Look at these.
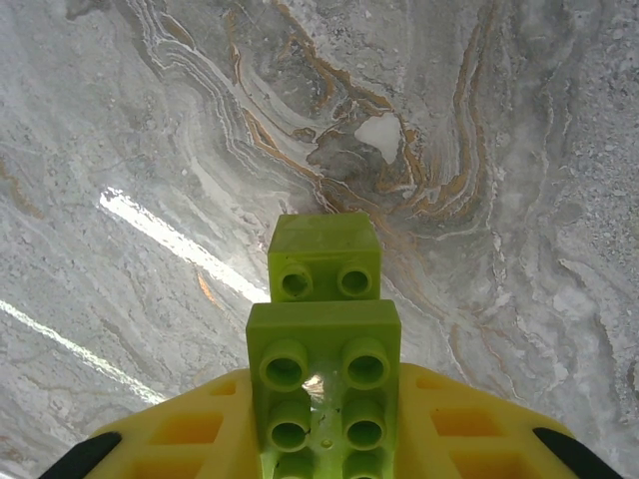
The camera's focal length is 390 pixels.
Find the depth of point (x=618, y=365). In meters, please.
Approx. 0.212m
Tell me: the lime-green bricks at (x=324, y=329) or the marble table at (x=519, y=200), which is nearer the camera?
The lime-green bricks
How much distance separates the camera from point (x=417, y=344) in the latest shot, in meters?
Approx. 0.207m
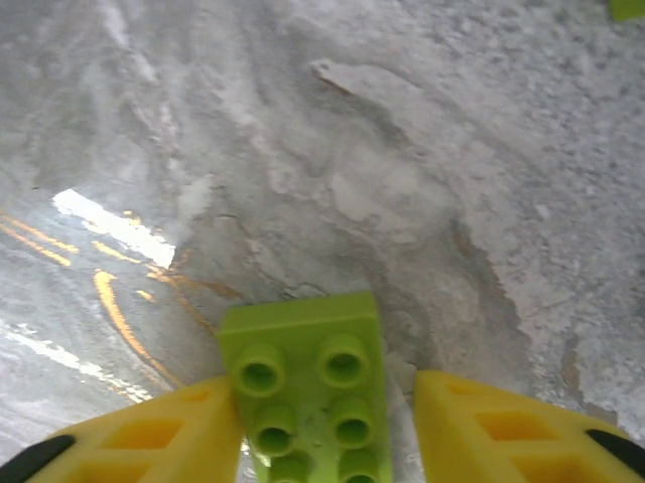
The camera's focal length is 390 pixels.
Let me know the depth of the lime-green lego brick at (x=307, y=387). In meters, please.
Approx. 0.078m
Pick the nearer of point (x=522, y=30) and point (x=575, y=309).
Point (x=522, y=30)
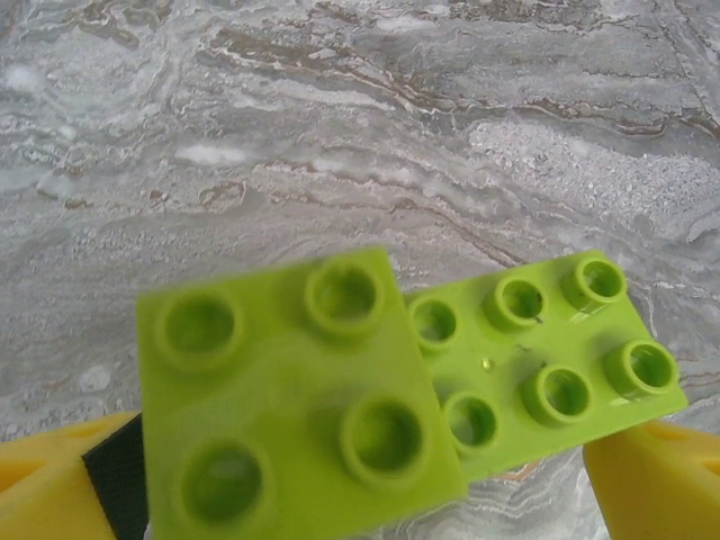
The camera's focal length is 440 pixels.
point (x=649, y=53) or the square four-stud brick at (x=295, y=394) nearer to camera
The square four-stud brick at (x=295, y=394)
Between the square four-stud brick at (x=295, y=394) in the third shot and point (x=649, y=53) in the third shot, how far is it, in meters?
Approx. 0.359m
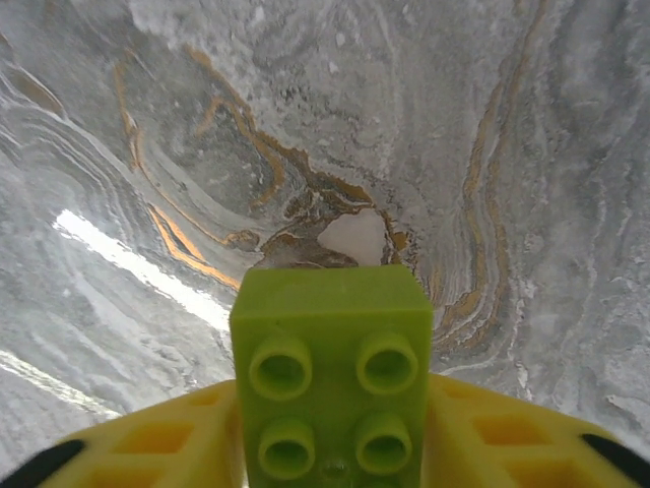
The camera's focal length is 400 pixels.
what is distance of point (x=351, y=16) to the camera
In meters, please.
Approx. 0.098m
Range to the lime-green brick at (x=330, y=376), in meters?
Approx. 0.068m
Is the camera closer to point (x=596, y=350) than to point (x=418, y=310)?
No
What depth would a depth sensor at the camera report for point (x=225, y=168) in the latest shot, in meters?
Approx. 0.109m
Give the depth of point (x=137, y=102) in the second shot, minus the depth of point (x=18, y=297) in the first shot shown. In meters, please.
-0.127m
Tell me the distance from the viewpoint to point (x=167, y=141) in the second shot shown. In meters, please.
Approx. 0.072m
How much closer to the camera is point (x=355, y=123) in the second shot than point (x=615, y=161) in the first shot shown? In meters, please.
0.103m
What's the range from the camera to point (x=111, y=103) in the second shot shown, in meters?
Approx. 0.069m
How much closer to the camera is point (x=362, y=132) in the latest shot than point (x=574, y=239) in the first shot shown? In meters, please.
0.079m
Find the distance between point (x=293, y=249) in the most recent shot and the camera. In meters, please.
Approx. 0.117m
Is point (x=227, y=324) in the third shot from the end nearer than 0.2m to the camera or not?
Yes
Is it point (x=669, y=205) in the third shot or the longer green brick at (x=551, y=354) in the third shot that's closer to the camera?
The longer green brick at (x=551, y=354) in the third shot
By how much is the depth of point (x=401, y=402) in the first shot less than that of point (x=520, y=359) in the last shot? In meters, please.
0.059m
